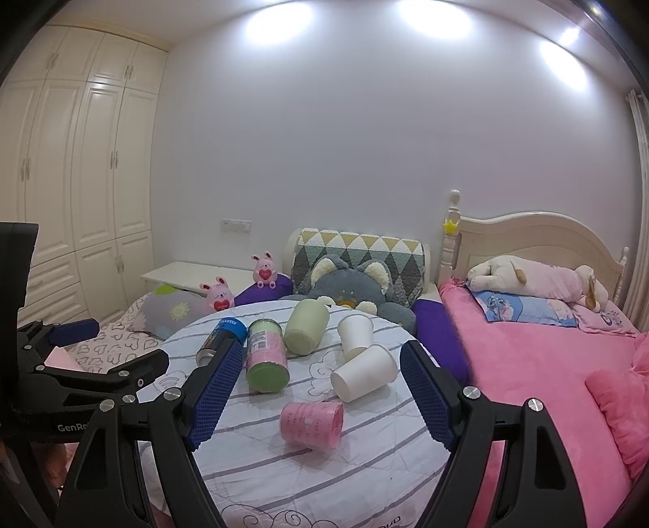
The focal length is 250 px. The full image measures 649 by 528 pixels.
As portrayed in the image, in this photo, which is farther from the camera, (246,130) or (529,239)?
(246,130)

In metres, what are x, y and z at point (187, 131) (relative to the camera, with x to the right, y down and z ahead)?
(-0.997, -1.096, 1.445)

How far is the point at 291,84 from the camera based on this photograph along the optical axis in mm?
1175

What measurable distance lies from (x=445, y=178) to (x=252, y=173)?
1.13 metres

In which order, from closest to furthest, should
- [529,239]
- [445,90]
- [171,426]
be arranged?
[171,426]
[445,90]
[529,239]

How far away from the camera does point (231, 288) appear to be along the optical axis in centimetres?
139.1

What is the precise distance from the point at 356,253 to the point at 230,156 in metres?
1.04

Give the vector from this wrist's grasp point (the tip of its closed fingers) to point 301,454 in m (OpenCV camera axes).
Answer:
(-0.024, 0.182, 0.126)

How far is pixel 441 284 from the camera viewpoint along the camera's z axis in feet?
4.16

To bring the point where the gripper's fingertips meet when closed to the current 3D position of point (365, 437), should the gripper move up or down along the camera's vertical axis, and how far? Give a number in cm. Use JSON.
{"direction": "down", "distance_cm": 17.6}

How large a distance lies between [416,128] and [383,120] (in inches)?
7.33

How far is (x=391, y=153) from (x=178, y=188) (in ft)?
5.01

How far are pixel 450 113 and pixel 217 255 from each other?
1759 millimetres

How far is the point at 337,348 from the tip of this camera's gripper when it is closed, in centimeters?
37.5

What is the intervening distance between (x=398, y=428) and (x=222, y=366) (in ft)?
0.99

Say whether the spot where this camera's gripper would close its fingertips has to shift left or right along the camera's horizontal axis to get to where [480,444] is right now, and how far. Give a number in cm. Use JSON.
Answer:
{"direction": "right", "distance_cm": 4.7}

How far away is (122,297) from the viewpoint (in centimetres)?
156.8

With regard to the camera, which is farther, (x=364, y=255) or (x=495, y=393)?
(x=364, y=255)

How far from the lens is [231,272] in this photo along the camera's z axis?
1.63 metres

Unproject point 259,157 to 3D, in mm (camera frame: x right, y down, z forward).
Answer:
(-370, -739, 1376)

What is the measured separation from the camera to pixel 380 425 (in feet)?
0.99

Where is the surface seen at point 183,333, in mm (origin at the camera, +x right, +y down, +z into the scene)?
(-300, 121, 483)

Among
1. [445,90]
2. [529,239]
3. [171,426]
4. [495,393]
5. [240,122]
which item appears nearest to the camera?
[171,426]

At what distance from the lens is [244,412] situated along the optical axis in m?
0.32

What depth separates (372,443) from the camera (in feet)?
0.89

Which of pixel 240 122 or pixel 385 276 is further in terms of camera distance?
pixel 240 122

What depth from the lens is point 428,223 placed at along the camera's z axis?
49.11 inches
